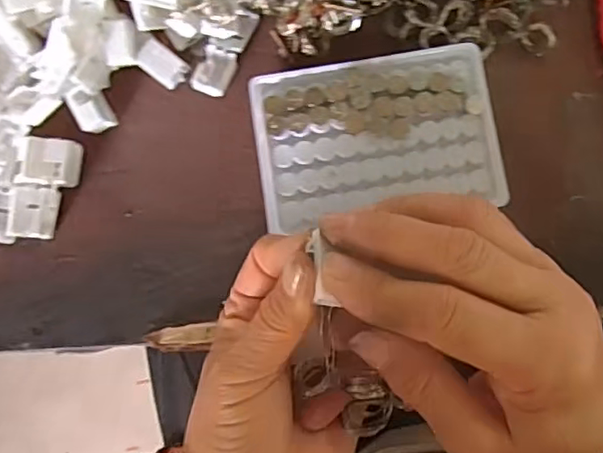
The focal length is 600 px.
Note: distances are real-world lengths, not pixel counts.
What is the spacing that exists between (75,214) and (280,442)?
0.635ft

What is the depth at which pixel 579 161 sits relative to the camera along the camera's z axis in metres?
0.33

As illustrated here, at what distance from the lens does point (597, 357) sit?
0.650ft

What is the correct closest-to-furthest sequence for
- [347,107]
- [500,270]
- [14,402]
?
[500,270]
[347,107]
[14,402]

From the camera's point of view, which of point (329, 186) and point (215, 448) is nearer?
point (215, 448)

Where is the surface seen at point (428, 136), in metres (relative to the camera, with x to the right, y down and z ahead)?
(0.071, -0.050, 0.322)

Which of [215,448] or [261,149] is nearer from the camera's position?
[215,448]

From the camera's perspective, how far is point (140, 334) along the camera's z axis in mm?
358

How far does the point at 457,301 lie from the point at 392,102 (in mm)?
157

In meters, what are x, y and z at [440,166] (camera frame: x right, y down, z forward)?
(0.077, -0.033, 0.321)

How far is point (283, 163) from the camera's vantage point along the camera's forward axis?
13.07 inches

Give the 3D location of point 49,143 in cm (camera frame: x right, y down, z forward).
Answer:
(-13.9, -4.8, 35.6)

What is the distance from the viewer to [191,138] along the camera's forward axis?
1.182 ft

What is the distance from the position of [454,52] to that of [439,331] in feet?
0.62

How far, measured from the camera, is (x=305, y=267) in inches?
8.59

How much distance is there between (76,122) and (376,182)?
0.17 metres

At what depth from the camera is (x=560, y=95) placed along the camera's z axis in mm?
334

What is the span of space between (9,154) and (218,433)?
21.6cm

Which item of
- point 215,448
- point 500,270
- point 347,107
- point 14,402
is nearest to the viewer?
point 500,270

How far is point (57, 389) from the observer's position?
1.20m

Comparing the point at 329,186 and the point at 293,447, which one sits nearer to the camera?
the point at 293,447

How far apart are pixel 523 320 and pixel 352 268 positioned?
0.06 metres

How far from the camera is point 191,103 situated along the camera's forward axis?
0.36m
